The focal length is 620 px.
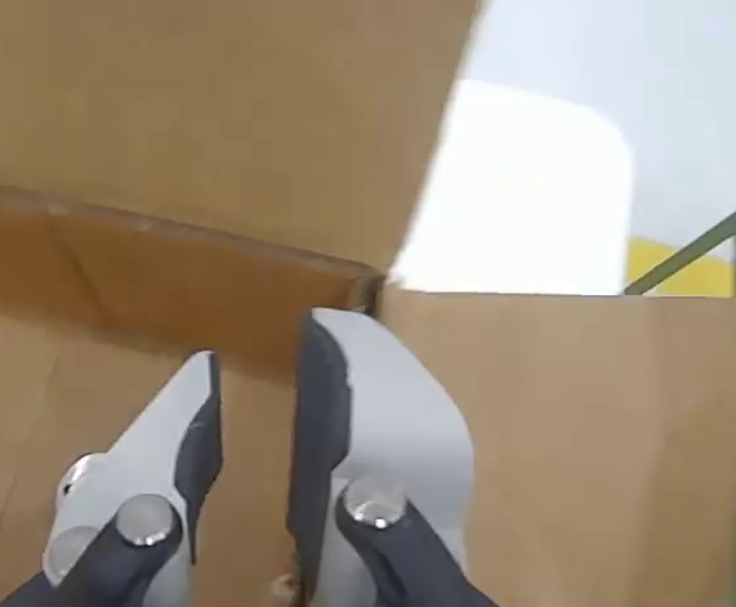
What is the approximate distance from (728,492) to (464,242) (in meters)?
0.291

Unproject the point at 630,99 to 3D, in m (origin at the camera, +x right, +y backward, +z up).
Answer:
(0.533, -1.394, 0.415)

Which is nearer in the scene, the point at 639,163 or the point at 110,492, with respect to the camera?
the point at 110,492

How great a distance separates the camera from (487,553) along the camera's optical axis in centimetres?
20.1

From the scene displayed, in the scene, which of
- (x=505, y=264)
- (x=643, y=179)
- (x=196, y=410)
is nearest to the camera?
(x=196, y=410)

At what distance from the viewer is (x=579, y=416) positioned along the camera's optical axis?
0.690 ft

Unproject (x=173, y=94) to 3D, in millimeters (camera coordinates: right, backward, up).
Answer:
(-70, -220, 74)

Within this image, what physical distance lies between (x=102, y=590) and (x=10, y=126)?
8.69 inches

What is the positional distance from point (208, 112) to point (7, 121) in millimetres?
84

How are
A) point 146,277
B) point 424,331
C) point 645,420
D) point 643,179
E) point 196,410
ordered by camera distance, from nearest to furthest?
point 196,410 < point 645,420 < point 424,331 < point 146,277 < point 643,179

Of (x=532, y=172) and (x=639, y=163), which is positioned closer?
(x=532, y=172)

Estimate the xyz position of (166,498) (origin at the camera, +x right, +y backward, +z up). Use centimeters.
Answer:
(-3.1, -9.0, -3.0)

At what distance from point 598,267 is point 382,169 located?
0.284 m

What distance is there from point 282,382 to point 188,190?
18.0 centimetres

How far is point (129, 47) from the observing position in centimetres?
20.9

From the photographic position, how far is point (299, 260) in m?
0.264

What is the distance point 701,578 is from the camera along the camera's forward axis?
17.9 cm

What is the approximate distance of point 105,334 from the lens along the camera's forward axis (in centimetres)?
39.0

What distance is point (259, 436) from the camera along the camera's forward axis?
384 millimetres

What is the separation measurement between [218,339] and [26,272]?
11.6cm

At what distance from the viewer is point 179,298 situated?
1.063 feet

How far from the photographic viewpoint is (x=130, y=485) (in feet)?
0.298

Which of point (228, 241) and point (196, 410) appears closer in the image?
point (196, 410)
